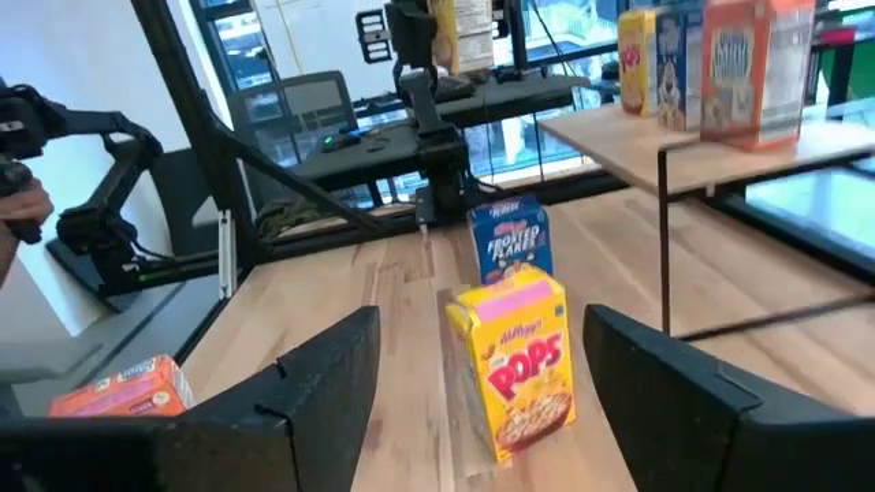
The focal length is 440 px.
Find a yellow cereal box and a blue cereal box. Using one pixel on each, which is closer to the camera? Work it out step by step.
Yellow cereal box: at (509, 315), depth ≈ 28.4 cm
Blue cereal box: at (509, 224), depth ≈ 43.1 cm
Comparison: 28.4 < 43.1
Closer: yellow cereal box
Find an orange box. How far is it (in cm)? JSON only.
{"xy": [758, 29], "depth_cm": 34.0}
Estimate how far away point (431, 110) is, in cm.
73.5
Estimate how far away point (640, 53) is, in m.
0.550
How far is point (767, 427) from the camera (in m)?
0.053
